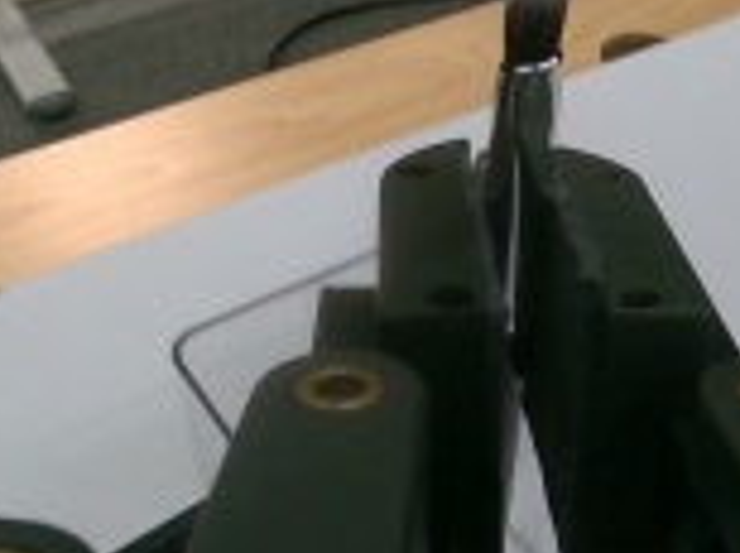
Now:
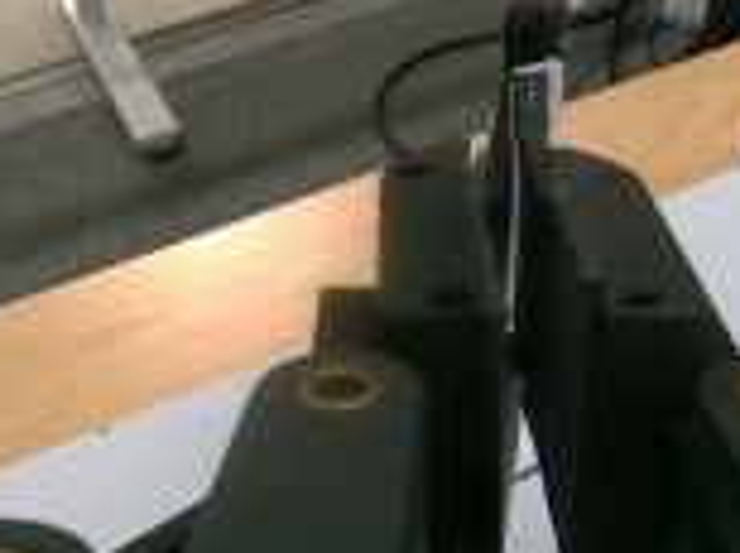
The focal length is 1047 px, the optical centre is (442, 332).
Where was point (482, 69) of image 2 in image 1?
[374, 32]
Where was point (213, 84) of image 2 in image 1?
[104, 46]
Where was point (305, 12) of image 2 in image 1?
out of view
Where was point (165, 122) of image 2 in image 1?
[54, 84]
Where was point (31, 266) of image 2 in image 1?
out of view
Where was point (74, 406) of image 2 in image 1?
out of view
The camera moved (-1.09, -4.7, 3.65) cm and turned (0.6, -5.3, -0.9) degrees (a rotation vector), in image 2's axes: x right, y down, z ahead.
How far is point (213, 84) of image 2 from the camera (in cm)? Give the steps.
Same point in image 1: (104, 46)
Lens distortion: small
Without the rotation = (104, 46) rotated by (-0.6, 5.3, 0.9) degrees = (213, 60)
Shift in y = 60 - 84 = -24 px
Pixels from centre = 60 - 332 = -272 px
Depth = (focal length · move down - pixels from centre · move ahead) / shift = (1047 · (-4.7) - (-272) · 3.65) / (-24) = (-4920.9 - (-992.8)) / (-24) = -3928.1 / (-24) = 163.7 cm
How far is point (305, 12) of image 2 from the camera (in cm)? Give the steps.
Same point in image 1: out of view, so can't triangulate
Estimated depth ≈ 181.5 cm
